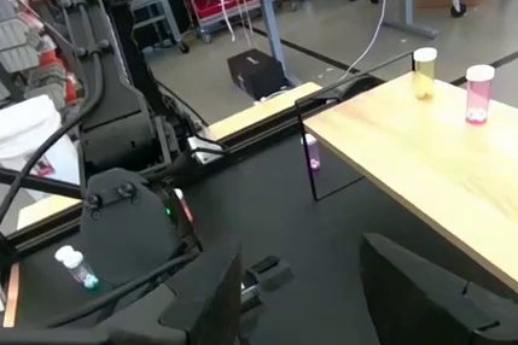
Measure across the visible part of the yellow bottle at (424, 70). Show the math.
Actual span ≈ 6.7 cm
Edge pixels: (424, 47), (424, 99)
Span in pixels = 99 − 47 = 52 px
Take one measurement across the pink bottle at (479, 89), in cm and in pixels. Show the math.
Actual span ≈ 6.6 cm
Edge pixels: (479, 123), (480, 64)
Span in pixels = √((480 − 479)² + (123 − 64)²) = 59 px
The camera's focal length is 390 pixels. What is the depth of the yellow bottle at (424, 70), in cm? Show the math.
Depth = focal length × actual span / span in pixels = 390 × 6.7 / 52 = 50.2 cm
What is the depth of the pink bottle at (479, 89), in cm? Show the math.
Depth = focal length × actual span / span in pixels = 390 × 6.6 / 59 = 43.6 cm
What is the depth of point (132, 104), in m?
0.34
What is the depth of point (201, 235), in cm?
63.0
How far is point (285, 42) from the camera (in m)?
3.72
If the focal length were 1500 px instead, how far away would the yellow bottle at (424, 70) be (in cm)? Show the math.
Depth = focal length × actual span / span in pixels = 1500 × 6.7 / 52 = 193.3 cm
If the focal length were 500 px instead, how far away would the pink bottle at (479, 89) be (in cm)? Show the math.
Depth = focal length × actual span / span in pixels = 500 × 6.6 / 59 = 55.9 cm
